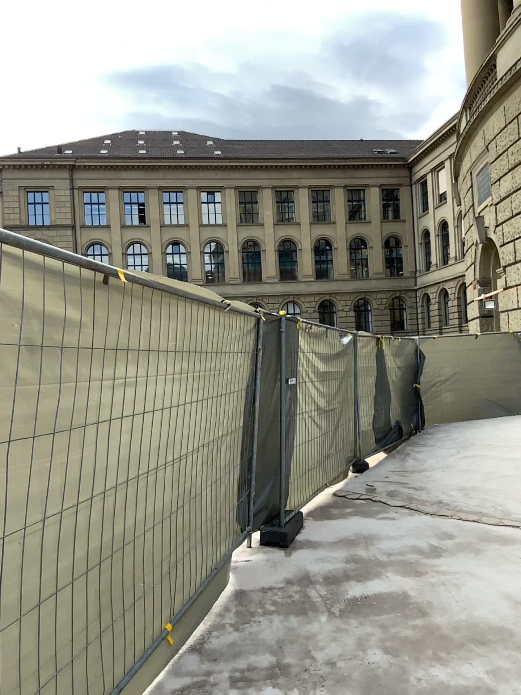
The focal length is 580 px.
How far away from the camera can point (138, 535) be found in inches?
108

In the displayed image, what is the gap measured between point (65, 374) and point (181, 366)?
3.75ft

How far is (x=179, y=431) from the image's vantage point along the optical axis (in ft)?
10.6

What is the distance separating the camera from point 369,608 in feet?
11.7

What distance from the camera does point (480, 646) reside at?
308 centimetres

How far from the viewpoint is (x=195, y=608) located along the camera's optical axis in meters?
3.52

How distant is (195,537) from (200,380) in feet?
3.20

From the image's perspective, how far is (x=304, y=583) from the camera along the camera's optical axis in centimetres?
398

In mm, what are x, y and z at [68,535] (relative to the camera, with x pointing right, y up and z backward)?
(-717, -700, -2145)

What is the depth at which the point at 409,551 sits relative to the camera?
4617mm

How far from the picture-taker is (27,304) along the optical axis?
1.92m

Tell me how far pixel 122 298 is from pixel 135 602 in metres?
1.44

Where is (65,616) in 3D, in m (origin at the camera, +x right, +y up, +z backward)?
(-0.72, -1.00, -2.14)

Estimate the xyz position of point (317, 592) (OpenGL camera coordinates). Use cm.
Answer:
(37, -163, -384)

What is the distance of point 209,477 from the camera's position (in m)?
3.85

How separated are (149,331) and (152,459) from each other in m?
0.64

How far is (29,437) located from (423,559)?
348cm
